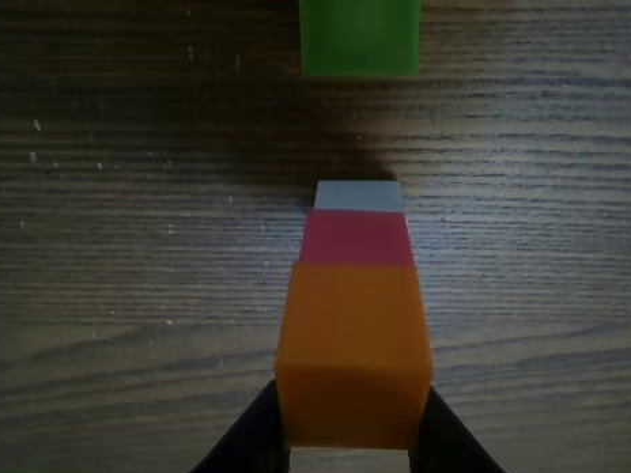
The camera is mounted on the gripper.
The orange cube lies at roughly 7 centimetres from the camera.
